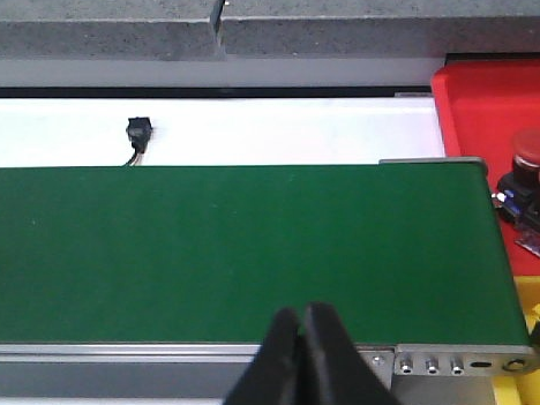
### How far does pixel 264,284 lie from the point of view of this shot?
(1) 0.358 m
(2) 0.784 m
1

### Find out if pixel 380,165 is farther than 0.57 m from the camera
(1) No
(2) Yes
1

### Determine whether pixel 380,224 is located at a distance greater than 0.94 m from the camera.
(1) Yes
(2) No
2

